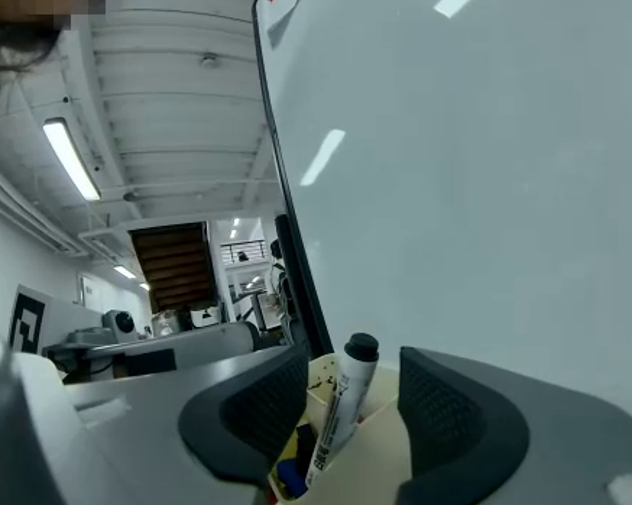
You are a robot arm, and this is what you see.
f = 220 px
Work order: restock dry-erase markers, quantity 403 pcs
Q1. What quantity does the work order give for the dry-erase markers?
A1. 403 pcs

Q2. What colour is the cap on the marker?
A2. The marker's cap is black.

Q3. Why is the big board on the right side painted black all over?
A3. The big board on the right isn't black; its surface is a pale, whitish grey.

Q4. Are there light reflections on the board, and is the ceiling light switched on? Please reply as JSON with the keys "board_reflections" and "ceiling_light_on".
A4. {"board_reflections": true, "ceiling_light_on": true}

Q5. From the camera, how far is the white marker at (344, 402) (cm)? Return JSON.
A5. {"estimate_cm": 8.9}

